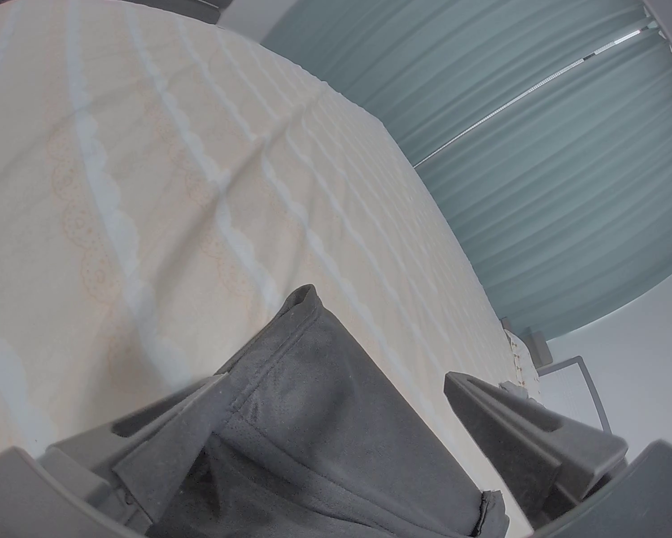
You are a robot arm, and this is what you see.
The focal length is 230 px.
Any idea how far the spot at pixel (168, 189) is from the spot at pixel (483, 416) in cm? Just the number. -> 19
Is it the spot at pixel (226, 112) or the spot at pixel (483, 416) that's closer to the camera? -> spot at pixel (483, 416)
What distance is the spot at pixel (168, 189) from the camera at in cm? Just the number. -> 12
Distance of the spot at pixel (342, 433) from the lens in cm? Just the number. -> 12
